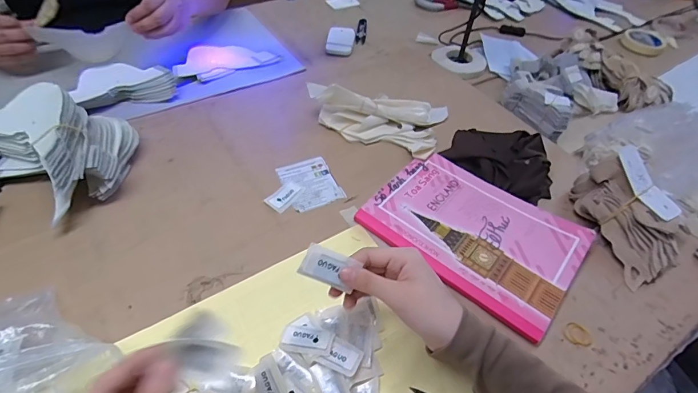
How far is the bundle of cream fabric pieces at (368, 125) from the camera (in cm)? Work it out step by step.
Endpoints: (306, 83), (447, 117)
Real size ≈ 23.6 cm
Size in pixels = √((447 - 306)² + (117 - 83)²) = 145 px
Focal length ≈ 390 px
Distance from the camera = focal length × real size / size in pixels = 390 × 23.6 / 145 = 63.5 cm
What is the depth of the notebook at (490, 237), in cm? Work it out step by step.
Endpoints: (380, 187), (559, 307)
Real size ≈ 27.6 cm
Size in pixels = √((559 - 380)² + (307 - 187)²) = 216 px
Distance from the camera = focal length × real size / size in pixels = 390 × 27.6 / 216 = 49.8 cm
